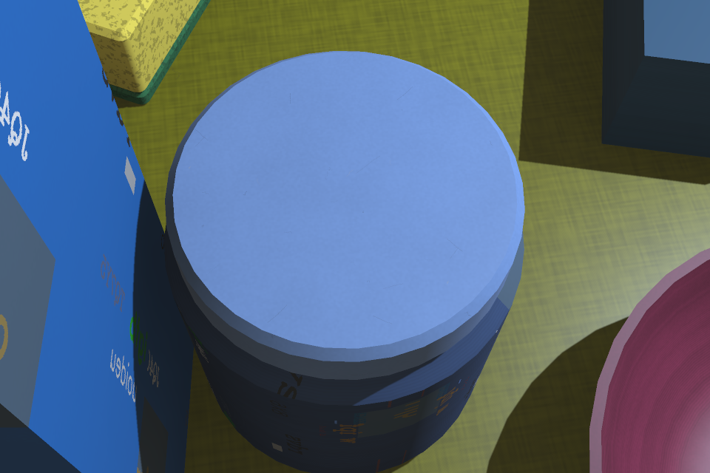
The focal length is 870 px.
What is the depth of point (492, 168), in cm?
18.7
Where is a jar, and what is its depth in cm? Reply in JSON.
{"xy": [343, 255], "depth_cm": 17.6}
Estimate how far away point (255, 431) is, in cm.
22.6
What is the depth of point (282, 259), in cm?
17.6
